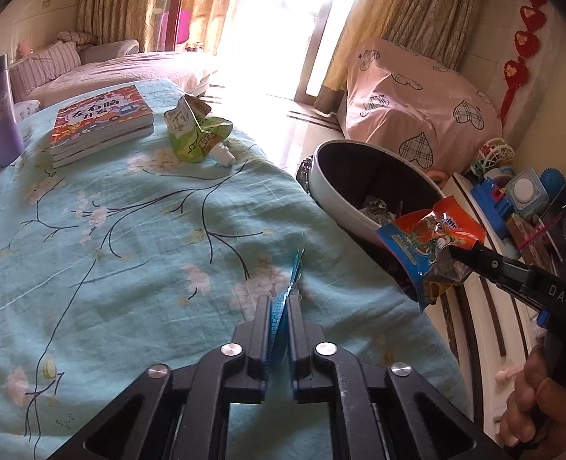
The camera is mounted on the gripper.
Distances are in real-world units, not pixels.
measured distance pixel (75, 295) to pixel (140, 173):
0.141 m
farther-by pixel (275, 46) vs pixel (88, 295):
2.305 m
measured distance pixel (88, 295) to pixel (412, 341):
0.243 m
distance camera to pixel (239, 216):
0.203 m
